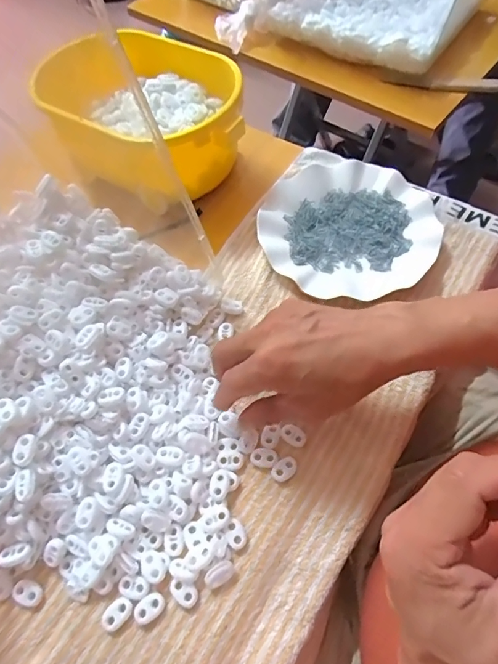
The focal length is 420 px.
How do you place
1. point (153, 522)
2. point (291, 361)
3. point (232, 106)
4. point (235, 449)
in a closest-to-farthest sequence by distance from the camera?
1. point (291, 361)
2. point (153, 522)
3. point (235, 449)
4. point (232, 106)

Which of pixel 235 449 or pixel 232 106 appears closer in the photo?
pixel 235 449

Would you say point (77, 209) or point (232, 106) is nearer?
point (77, 209)

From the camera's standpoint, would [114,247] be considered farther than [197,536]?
Yes

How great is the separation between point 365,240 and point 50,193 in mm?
311

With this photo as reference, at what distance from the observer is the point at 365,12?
0.677 metres

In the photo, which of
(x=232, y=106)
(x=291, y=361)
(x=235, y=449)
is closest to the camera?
(x=291, y=361)

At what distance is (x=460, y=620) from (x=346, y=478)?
0.175m

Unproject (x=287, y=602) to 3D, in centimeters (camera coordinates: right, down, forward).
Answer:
(2.8, 19.3, 30.3)

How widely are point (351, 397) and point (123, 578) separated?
21.2cm

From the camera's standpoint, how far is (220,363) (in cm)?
32.3

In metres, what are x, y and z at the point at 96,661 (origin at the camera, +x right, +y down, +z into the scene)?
(-0.104, 0.225, 0.290)

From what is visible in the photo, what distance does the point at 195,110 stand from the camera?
480 mm

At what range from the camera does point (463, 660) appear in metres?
0.163

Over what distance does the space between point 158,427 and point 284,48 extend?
1.990 ft

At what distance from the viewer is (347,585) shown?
36.5cm

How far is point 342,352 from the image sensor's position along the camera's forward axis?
28.9 cm

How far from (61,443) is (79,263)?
15.7 cm

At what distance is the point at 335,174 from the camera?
0.488 metres

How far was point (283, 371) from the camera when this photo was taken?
0.281 metres

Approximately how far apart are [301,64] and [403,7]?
21.1cm

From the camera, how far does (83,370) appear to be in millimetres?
340

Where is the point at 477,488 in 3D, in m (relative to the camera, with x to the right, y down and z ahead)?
(0.094, 0.064, 0.173)
